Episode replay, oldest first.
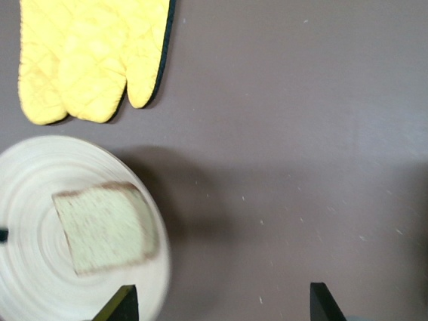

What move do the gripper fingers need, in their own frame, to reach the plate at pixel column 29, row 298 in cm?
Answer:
30.8 cm left; 14.6 cm down; 25.9 cm forward.
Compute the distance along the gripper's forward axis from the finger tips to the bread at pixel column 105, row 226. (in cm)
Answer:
~19.3 cm.
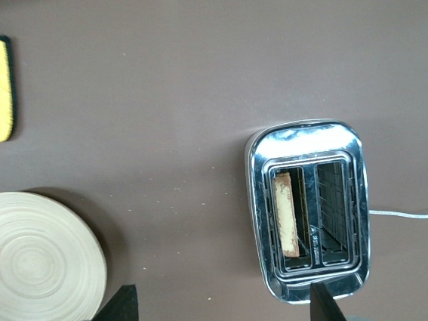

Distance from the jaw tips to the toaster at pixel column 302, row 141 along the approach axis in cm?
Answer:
~21.8 cm.
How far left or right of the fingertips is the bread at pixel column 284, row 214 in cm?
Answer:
6.9 cm right.
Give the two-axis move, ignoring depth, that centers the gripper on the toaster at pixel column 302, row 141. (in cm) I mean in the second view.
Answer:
8.9 cm right; 8.7 cm up.
